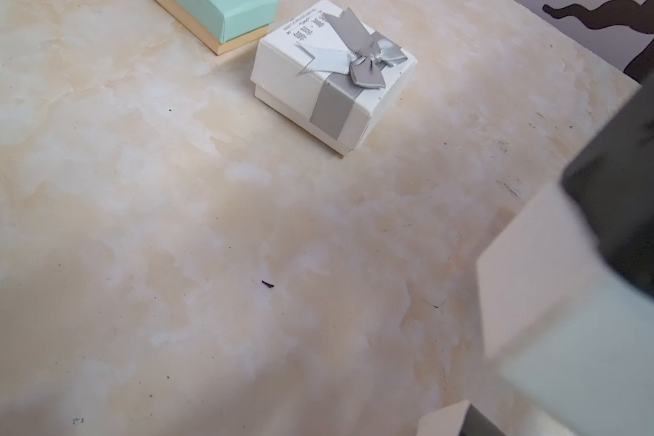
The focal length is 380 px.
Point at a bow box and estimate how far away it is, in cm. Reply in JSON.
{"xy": [331, 72], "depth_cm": 20.9}
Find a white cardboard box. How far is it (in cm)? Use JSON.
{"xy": [286, 86], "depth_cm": 21.8}
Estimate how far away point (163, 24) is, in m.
0.253
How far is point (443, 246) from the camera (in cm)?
21.9
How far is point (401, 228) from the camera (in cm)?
21.7
